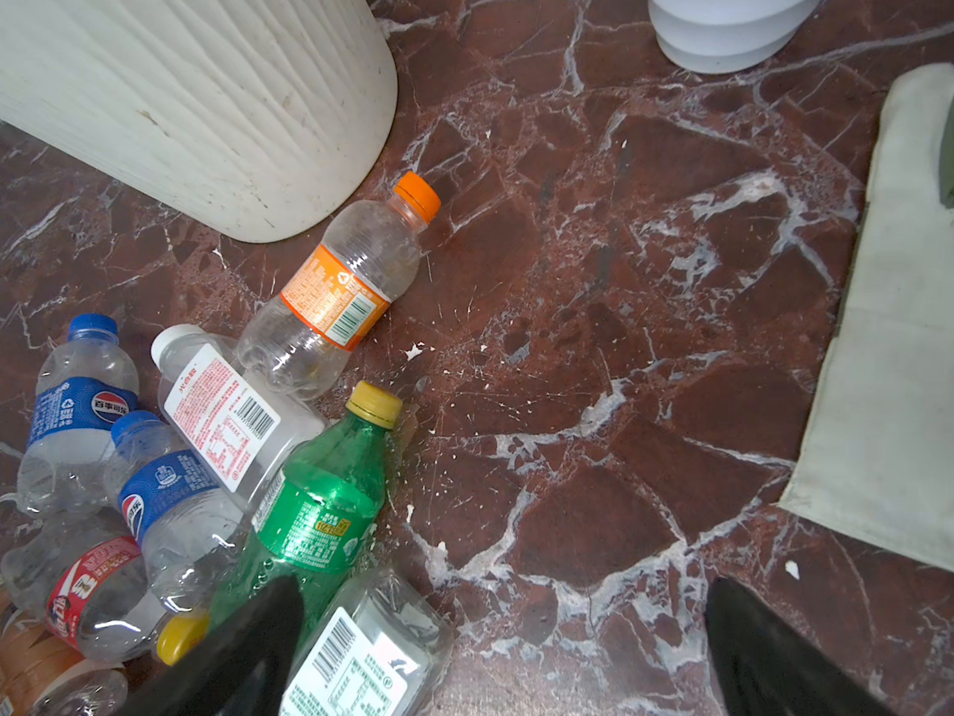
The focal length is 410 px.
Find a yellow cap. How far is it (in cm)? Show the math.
Pixel: (375, 405)
Edge pixels: (352, 393), (398, 416)
Size in the image = sqrt((398 - 352)^2 + (416 - 393)^2) = 51 px
Physical size: about 2.9 cm
Depth = focal length * physical size / size in the image = 410 * 2.9 / 51 = 23.3 cm
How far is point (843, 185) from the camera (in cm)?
23.3
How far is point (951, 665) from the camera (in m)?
0.176
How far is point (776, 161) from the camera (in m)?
0.247
